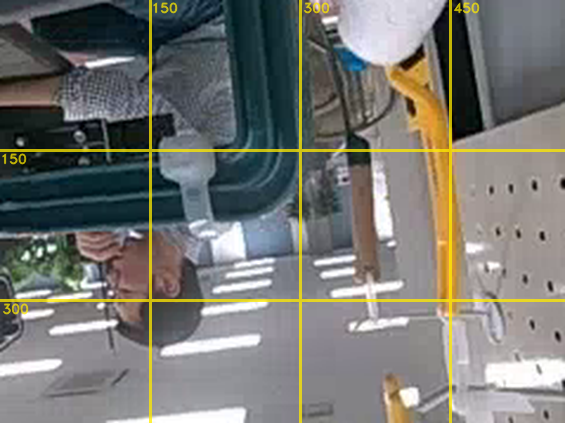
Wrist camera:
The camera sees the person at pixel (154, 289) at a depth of one hundred nine centimetres.
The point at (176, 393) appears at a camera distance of three hundred eighty centimetres.
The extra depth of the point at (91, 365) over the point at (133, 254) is three hundred fifteen centimetres.
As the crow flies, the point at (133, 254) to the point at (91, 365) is three hundred sixty-two centimetres.
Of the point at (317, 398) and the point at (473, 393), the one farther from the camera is the point at (317, 398).
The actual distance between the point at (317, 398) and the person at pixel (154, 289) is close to two hundred seventy-seven centimetres.
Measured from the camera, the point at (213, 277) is five hundred twenty-nine centimetres away.
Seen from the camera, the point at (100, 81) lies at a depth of eighty-eight centimetres.
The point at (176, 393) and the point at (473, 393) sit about three hundred ninety-two centimetres from each other.
